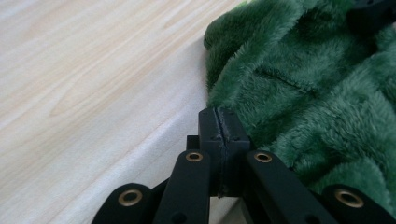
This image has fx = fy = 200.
Estimate the camera's range to the cloth @ (317, 84).
(a) 10.1 centimeters (b) 5.4 centimeters (c) 18.8 centimeters (d) 35.1 centimeters
Answer: a
Distance of pixel (252, 116) relative to the cloth @ (317, 84)?
(a) 2.0 centimeters (b) 3.6 centimeters (c) 6.4 centimeters
Answer: b
How far would I have to move to get from pixel (71, 206) to pixel (360, 45) in a straight line?
(a) 2.2 centimeters (b) 8.8 centimeters (c) 17.8 centimeters (d) 4.4 centimeters
Answer: c
depth check: pixel (252, 116) vs pixel (317, 25), which is farther
(a) pixel (317, 25) (b) pixel (252, 116)
Answer: a
Guess how far pixel (209, 15) is from the lens.
(a) 17.0 centimeters (b) 10.2 centimeters
Answer: a
From where this photo was taken, how far away is pixel (118, 91)?
(a) 8.5 centimeters (b) 5.4 centimeters (c) 13.5 centimeters
Answer: c
Quick check: how far is pixel (118, 91) from pixel (317, 25)?
(a) 7.2 centimeters (b) 13.6 centimeters
Answer: b
